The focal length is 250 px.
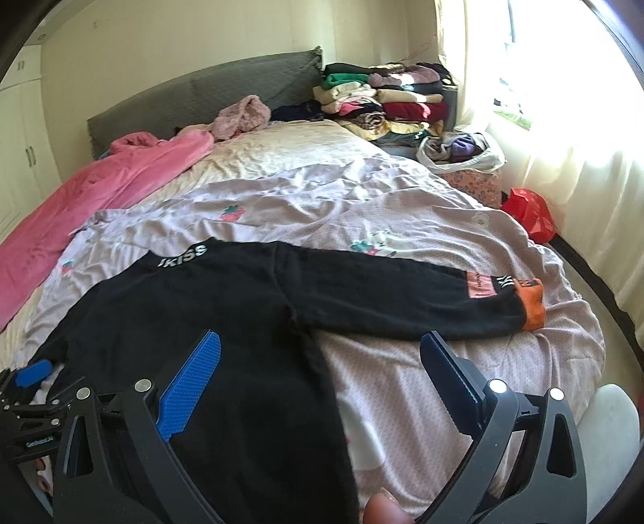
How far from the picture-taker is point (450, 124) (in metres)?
1.366

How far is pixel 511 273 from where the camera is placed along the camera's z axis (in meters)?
0.283

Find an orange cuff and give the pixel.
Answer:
(531, 302)

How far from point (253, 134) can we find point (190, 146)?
1.635 ft

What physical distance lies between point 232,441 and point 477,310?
0.955 feet

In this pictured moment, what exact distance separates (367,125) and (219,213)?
1263 mm

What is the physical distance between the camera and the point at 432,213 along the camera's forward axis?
0.420 metres

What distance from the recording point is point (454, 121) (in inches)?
52.69

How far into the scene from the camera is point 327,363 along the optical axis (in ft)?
0.731

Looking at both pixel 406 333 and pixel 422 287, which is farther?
pixel 422 287

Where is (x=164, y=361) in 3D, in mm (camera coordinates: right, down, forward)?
(-178, 112, 226)

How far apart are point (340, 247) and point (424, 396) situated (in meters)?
0.238

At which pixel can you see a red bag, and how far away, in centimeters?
[527,210], 89.4 centimeters

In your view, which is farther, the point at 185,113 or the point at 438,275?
the point at 185,113

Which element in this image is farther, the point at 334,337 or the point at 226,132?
the point at 226,132

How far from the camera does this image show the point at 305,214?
0.439 meters

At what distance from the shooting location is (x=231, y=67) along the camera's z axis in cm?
140.3

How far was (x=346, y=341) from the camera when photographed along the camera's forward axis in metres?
0.235

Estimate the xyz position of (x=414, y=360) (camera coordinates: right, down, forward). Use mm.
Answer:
(91, 93, 215)
